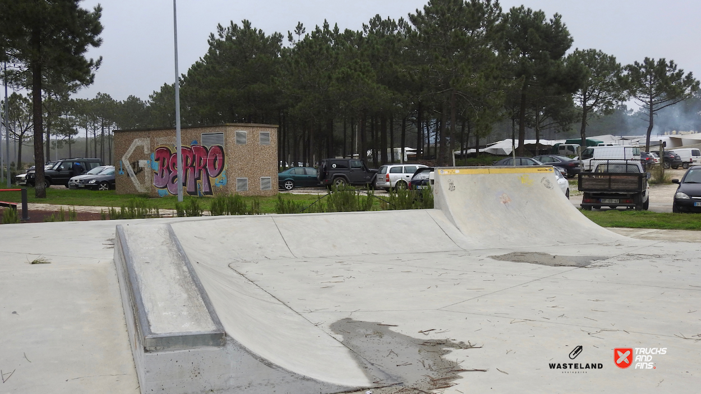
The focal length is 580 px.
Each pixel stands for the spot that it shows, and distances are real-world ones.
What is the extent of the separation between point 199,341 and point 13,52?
27.3 m

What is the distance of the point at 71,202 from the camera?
23078 millimetres

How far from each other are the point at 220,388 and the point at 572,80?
45546 mm

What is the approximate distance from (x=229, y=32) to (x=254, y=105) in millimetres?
6993

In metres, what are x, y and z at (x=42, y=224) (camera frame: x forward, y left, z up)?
(10.19, 5.44, -0.49)

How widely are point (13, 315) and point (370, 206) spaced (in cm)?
864

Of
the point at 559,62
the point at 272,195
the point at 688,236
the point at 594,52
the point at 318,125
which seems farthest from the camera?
the point at 594,52

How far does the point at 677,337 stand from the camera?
15.6ft

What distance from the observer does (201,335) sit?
3699mm

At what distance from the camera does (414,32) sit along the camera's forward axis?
37.2 metres

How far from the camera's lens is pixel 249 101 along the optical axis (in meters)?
48.1

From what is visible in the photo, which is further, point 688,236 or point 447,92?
point 447,92

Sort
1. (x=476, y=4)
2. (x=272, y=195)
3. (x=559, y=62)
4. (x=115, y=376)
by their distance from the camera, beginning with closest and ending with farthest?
(x=115, y=376) < (x=272, y=195) < (x=476, y=4) < (x=559, y=62)

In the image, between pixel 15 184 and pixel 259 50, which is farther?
pixel 259 50

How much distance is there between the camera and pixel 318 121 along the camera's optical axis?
1780 inches

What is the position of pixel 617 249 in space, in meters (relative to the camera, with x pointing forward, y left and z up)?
(9.80, -4.54, -0.90)

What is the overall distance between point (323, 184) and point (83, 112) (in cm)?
5041

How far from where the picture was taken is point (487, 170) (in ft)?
41.1

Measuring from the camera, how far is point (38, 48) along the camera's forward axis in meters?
25.7

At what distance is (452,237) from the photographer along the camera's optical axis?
10297 millimetres

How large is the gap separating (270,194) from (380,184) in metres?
6.63

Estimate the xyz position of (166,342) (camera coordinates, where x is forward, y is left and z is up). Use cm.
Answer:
(364, 116, -92)

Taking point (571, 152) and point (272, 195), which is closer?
point (272, 195)
